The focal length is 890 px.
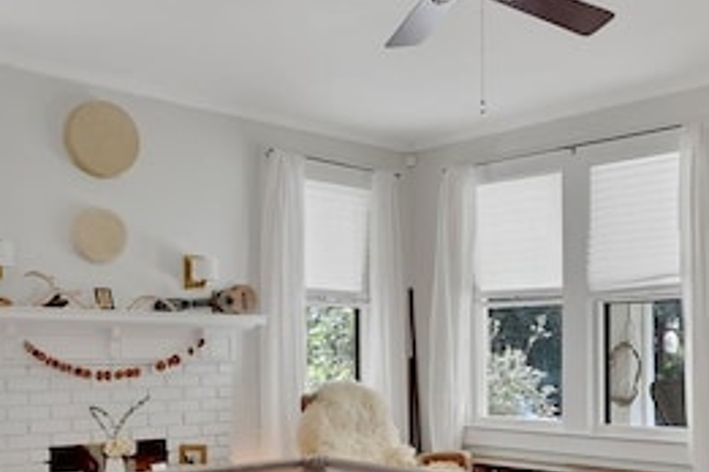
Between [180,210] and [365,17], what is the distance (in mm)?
1851

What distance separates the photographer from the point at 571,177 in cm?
558

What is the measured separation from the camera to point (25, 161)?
489 centimetres

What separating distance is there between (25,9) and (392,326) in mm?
3161

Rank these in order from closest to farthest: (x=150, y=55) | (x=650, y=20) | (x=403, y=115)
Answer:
(x=650, y=20), (x=150, y=55), (x=403, y=115)

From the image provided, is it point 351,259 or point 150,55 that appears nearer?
point 150,55

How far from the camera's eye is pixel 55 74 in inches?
198

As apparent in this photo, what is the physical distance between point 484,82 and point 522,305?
5.17 feet

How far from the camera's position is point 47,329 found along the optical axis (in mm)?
4793

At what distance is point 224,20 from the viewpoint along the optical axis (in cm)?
430

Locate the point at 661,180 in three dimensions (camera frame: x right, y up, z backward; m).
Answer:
(1.81, 0.32, -5.11)

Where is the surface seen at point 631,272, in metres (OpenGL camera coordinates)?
(1.67, -0.22, -5.20)

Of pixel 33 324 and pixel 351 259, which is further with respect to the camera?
pixel 351 259

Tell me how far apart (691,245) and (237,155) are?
9.20 ft

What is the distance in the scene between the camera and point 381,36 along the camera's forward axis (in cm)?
446

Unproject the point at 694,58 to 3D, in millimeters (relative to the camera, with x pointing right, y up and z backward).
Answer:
(1800, 935, -4619)

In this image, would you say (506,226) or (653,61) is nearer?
(653,61)

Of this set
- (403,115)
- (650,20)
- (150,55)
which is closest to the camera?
(650,20)

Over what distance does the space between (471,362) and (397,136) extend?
5.50ft

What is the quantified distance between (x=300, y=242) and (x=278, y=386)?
36.7 inches

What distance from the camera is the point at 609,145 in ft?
17.6

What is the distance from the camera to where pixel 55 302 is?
4.80 metres

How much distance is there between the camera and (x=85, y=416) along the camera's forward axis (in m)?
4.87
